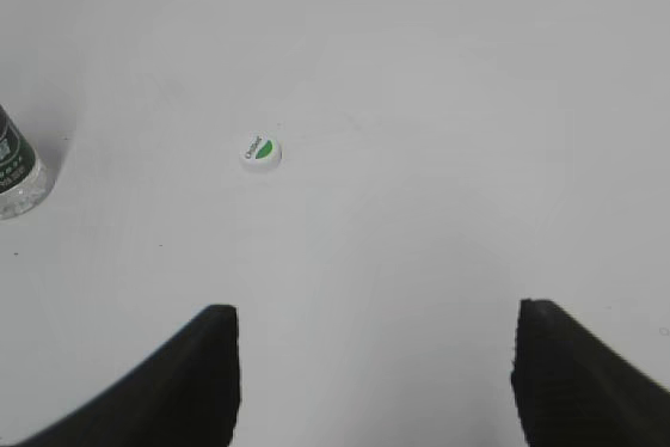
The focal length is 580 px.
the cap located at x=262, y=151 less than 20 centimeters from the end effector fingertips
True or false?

False.

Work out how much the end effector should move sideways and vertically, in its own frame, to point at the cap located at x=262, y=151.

Left by 8.5 centimeters, down by 6.5 centimeters.

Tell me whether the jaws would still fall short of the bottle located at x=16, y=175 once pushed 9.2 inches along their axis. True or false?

True.

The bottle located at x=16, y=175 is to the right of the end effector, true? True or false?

False.

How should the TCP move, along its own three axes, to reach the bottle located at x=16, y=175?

Left by 24.8 centimeters, down by 6.7 centimeters, forward by 29.6 centimeters.

